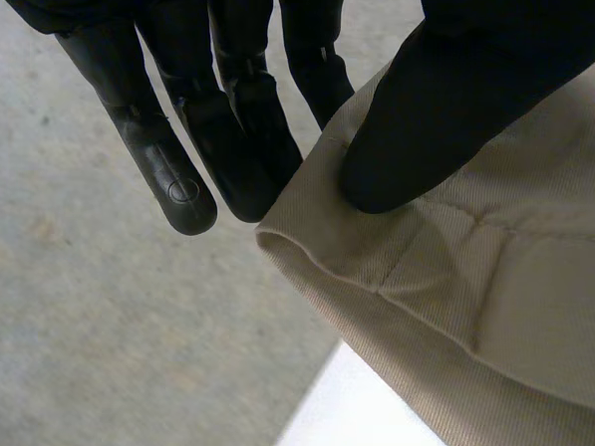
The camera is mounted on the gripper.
Input: How much distance separates the camera from the point at [231, 266] (centimetres)?
Output: Looks like 52.8 centimetres.
Input: Report the point-to-point distance between the point at [21, 86] and the point at [231, 266]. Answer in centimetres.
Output: Best guess: 35.7 centimetres.
Input: How much distance separates the camera from the point at [9, 330] (centimetres)?
Output: It's about 48.0 centimetres away.
Input: i need the depth for the point at [299, 347]
Answer in centimetres.
Output: Around 53.7 centimetres.
Input: the depth at the point at [61, 340] (centimetres)?
Output: Maybe 48.9 centimetres.
Input: If you measured straight from the point at [9, 330] to the point at [61, 340] with a ruler, what would you get (centimetres)?
Output: Roughly 6.2 centimetres in a straight line.
Input: Please tell me the depth of the point at [52, 164] as seen from the camera. Answer in centimetres.
Output: Close to 49.6 centimetres.
Input: Give me the depth of the point at [93, 142]. Answer in centimetres.
Output: About 50.6 centimetres from the camera.
